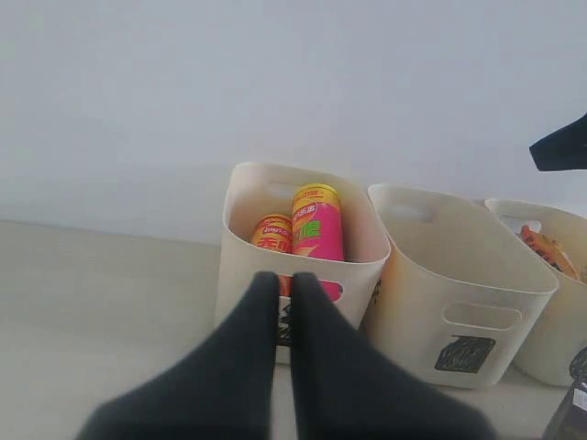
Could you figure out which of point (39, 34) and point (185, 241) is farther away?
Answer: point (185, 241)
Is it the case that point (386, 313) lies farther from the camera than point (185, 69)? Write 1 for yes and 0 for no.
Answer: 0
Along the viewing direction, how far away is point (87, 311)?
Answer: 0.510 m
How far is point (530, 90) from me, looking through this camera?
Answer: 0.597 m
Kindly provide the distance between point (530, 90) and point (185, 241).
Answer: 0.522 m
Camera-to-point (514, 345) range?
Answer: 0.466 m
